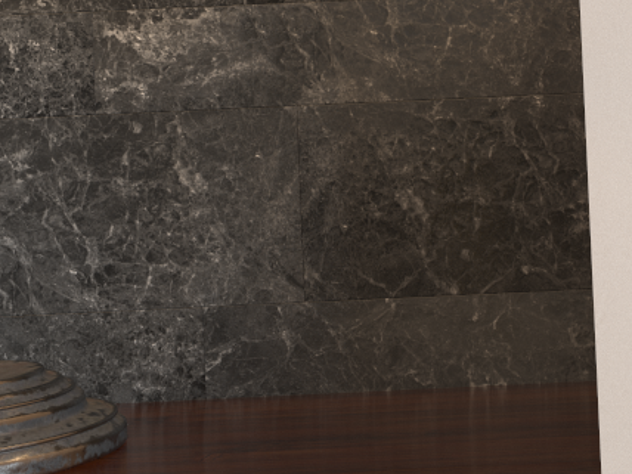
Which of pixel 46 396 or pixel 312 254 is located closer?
pixel 46 396

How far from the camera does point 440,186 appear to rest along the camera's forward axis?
1.86 meters

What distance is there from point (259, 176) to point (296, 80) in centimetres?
15

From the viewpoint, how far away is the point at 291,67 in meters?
1.90

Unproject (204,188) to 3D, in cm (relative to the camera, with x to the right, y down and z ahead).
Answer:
(-15, -7, 194)

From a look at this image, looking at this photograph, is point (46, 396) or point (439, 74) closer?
point (46, 396)

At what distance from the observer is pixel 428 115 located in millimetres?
1859

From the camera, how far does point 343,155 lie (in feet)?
6.20

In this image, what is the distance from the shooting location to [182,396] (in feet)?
6.43

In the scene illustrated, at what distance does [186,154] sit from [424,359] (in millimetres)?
446

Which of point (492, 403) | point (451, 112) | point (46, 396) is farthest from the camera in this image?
point (451, 112)

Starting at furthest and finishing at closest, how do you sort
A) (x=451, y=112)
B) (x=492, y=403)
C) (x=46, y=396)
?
(x=451, y=112)
(x=492, y=403)
(x=46, y=396)

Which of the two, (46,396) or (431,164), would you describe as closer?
(46,396)

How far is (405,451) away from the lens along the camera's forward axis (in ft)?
4.89

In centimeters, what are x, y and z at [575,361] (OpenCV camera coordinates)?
(36, 18, 183)

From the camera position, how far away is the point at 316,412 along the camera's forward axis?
5.81ft

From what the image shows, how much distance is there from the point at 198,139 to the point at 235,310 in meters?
0.25

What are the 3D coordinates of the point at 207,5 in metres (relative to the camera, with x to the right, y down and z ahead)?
(-0.15, -0.33, 1.92)

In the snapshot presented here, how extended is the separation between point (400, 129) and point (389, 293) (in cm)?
23

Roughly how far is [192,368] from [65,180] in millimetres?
321

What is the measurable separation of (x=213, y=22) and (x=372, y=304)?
46cm

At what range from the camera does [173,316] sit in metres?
1.96

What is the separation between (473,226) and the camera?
6.08 feet
